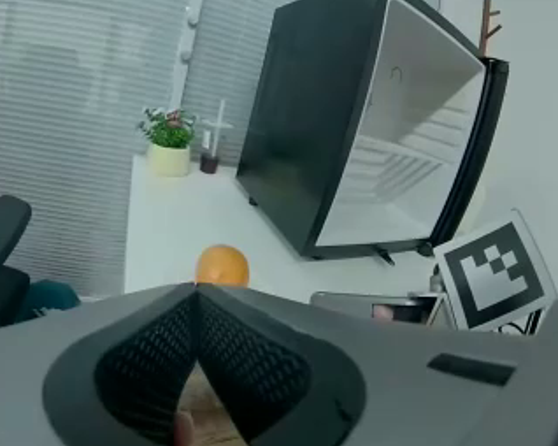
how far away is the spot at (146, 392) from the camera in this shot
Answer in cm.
about 7.8cm

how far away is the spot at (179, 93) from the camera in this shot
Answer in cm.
about 66.8cm

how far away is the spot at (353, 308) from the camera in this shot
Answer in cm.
about 23.1cm

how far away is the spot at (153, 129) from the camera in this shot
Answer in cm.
about 59.6cm

